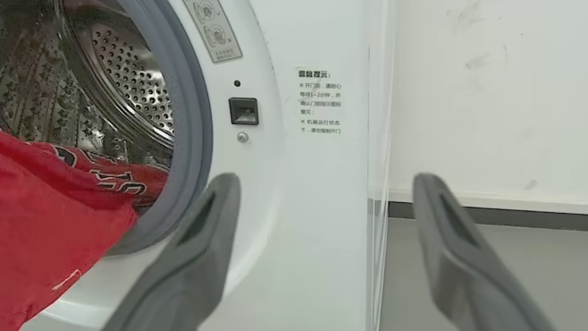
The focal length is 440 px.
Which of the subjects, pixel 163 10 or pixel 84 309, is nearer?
pixel 163 10

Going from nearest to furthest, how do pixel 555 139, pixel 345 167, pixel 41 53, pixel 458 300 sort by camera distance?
pixel 458 300 → pixel 345 167 → pixel 41 53 → pixel 555 139

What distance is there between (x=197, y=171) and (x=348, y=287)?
0.537 ft

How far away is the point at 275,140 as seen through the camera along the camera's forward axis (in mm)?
342

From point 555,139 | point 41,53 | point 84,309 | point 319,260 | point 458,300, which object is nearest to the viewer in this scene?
point 458,300

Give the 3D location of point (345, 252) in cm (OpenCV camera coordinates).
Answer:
(4.2, 7.1, 36.1)

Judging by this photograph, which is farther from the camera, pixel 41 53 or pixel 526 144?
pixel 526 144

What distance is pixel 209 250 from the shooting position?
87 millimetres

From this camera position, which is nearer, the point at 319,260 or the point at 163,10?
the point at 163,10

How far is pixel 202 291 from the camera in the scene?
0.273ft

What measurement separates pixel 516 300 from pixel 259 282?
0.343 m

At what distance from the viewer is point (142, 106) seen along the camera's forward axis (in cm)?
83.4

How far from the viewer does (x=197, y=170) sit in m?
0.381

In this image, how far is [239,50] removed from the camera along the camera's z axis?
323 millimetres

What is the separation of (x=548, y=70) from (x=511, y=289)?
2.858ft

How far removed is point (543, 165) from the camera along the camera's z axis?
0.874m

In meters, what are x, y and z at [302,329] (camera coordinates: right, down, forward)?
(0.008, 0.154, 0.415)

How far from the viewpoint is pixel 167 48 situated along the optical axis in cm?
33.4

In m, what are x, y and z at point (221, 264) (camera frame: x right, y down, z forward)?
(-0.015, 0.020, 0.091)

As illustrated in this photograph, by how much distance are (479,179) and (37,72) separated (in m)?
0.855

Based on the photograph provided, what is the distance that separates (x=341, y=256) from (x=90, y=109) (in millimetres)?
625

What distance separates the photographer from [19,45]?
70.5 cm

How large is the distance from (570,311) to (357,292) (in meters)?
0.577
